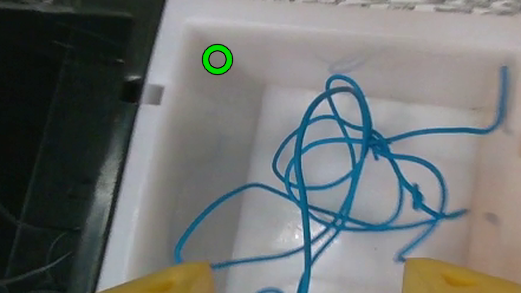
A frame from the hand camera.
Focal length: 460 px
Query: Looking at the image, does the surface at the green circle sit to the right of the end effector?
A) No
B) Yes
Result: A)
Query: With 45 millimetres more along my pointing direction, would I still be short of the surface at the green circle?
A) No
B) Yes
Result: B)
